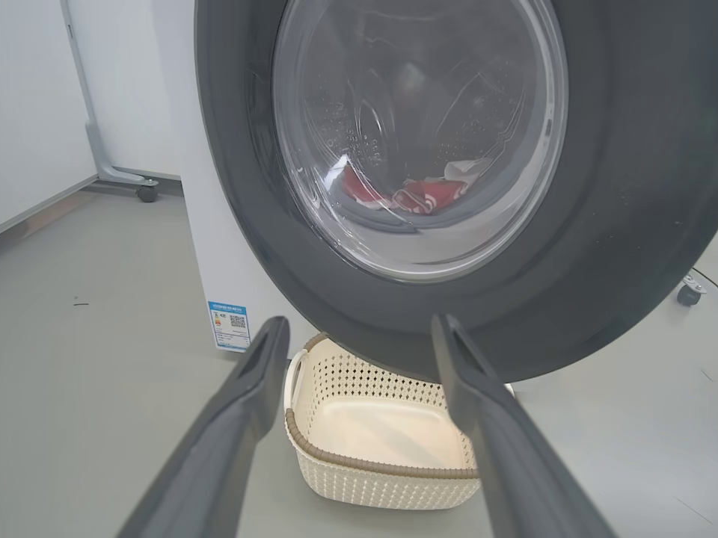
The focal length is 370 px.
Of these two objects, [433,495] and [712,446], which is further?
[712,446]

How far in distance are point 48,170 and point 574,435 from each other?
1262mm

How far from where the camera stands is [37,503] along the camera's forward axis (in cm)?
35.8

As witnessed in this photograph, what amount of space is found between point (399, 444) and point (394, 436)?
0.01m

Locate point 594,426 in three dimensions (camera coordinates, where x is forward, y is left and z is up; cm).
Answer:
(64.5, -42.8, -28.6)

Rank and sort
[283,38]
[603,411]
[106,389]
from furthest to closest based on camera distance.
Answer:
[603,411] > [106,389] > [283,38]

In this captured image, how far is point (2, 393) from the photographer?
0.44 meters

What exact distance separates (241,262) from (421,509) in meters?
0.39

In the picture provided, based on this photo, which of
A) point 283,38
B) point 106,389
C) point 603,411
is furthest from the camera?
point 603,411

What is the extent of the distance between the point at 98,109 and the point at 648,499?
4.668ft

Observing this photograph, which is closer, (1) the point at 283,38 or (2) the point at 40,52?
(1) the point at 283,38

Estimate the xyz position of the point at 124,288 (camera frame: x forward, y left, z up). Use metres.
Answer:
(0.645, 0.421, -0.035)

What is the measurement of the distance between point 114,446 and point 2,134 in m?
0.73

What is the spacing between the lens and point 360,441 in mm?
513

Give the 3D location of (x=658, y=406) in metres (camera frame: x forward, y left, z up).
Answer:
(0.703, -0.598, -0.273)

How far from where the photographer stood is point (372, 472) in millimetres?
354

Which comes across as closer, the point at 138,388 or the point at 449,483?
the point at 449,483

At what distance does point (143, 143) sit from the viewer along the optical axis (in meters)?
0.96

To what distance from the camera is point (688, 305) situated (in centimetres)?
97.7

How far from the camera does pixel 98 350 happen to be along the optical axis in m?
0.53

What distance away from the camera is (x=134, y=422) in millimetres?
459

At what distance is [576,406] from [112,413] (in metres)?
0.77

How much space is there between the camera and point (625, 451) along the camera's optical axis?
2.011 feet
